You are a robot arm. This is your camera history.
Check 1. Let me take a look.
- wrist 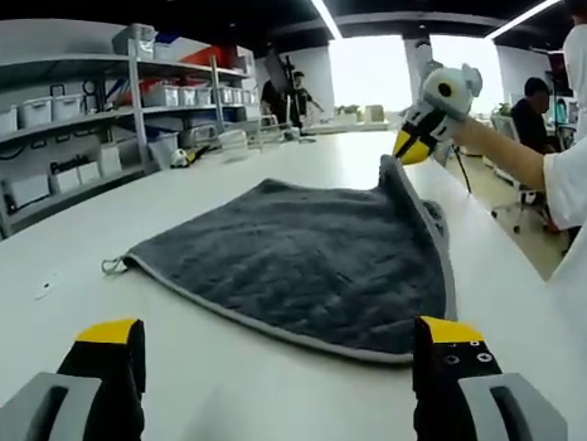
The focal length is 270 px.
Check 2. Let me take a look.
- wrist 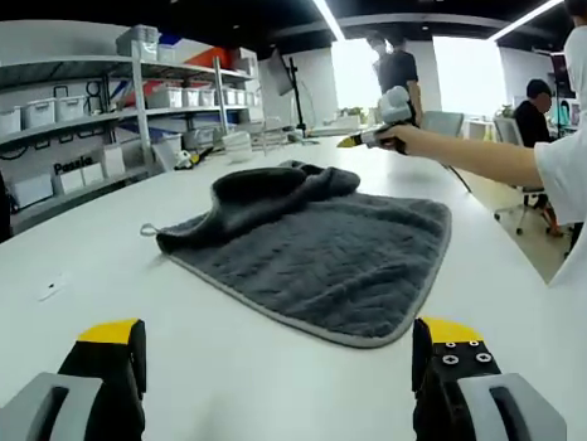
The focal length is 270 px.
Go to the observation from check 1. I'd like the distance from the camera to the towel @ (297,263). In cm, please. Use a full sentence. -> The towel @ (297,263) has a depth from the camera of 27.6 centimetres.
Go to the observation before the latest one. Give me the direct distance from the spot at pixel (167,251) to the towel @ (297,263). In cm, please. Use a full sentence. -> Going straight from the spot at pixel (167,251) to the towel @ (297,263) covers 17.0 centimetres.
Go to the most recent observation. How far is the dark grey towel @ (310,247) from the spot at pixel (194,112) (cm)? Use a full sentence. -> The distance of the dark grey towel @ (310,247) from the spot at pixel (194,112) is about 369.9 centimetres.
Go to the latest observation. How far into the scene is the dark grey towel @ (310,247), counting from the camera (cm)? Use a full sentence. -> The dark grey towel @ (310,247) appears at a camera distance of 31.7 centimetres.
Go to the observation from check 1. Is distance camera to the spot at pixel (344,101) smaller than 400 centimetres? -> no
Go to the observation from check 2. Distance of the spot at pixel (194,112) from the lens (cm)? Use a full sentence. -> The z-distance from the camera to the spot at pixel (194,112) is 336.7 centimetres.
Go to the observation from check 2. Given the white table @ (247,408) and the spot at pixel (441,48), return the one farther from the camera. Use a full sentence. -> Of the white table @ (247,408) and the spot at pixel (441,48), the one sitting further away is the spot at pixel (441,48).
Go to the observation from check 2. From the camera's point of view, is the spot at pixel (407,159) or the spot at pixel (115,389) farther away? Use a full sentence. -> Of the two, the spot at pixel (115,389) and the spot at pixel (407,159), the farther is the spot at pixel (407,159).
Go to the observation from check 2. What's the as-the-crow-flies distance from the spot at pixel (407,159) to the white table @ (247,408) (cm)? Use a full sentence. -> The spot at pixel (407,159) and the white table @ (247,408) sit about 83.6 centimetres from each other.
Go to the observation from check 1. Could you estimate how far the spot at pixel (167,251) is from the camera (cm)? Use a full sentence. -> From the lens, the spot at pixel (167,251) is about 31.3 centimetres away.
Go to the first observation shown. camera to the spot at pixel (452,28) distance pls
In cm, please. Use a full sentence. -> Measured from the camera, the spot at pixel (452,28) is 393.2 centimetres away.
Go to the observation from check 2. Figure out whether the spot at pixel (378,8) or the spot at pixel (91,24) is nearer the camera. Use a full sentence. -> Out of the spot at pixel (91,24) and the spot at pixel (378,8), closest to the camera is the spot at pixel (91,24).
